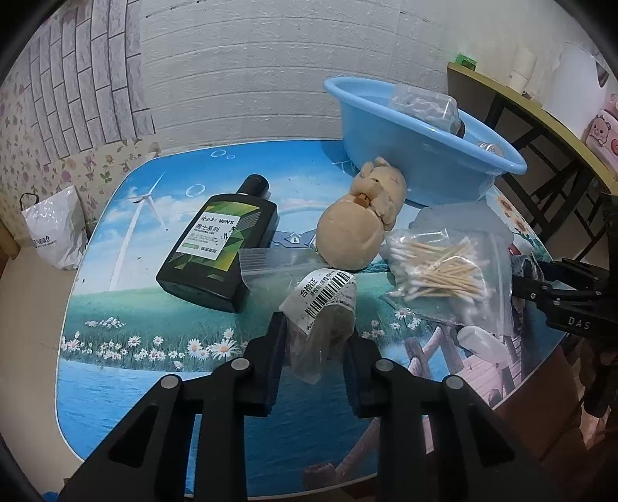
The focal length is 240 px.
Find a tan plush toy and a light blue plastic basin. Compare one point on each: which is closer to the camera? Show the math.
Tan plush toy: at (352, 225), depth ~ 14.3 cm
Light blue plastic basin: at (443, 168), depth ~ 17.3 cm
Comparison: 14.3 < 17.3
Answer: tan plush toy
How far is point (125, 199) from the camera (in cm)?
20.6
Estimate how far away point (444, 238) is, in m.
0.148
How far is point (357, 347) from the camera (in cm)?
8.8
